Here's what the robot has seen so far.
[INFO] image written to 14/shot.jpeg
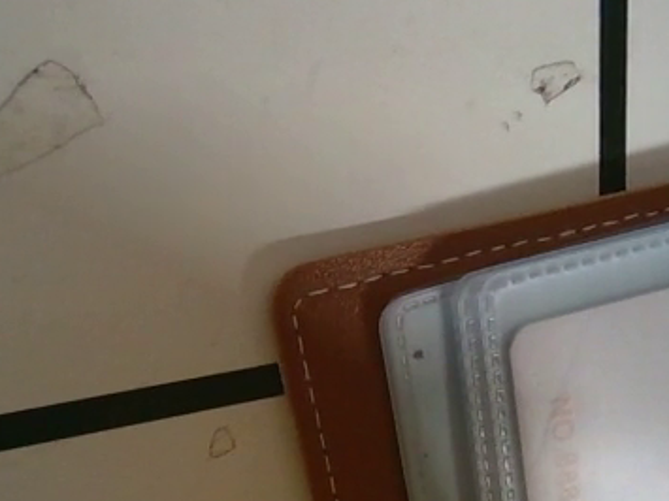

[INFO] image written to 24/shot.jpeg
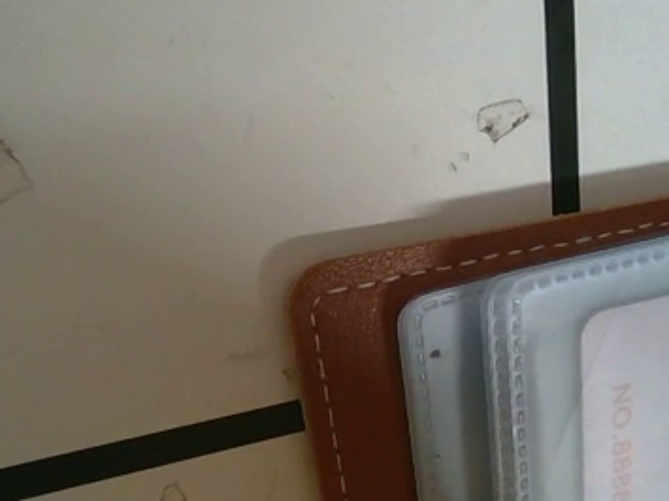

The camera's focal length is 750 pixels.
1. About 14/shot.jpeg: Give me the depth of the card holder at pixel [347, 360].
8.3 cm, roughly.
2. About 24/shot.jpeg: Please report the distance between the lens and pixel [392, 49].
Depth: 8.1 cm.
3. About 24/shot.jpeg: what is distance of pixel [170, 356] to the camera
Looks like 8.0 cm.
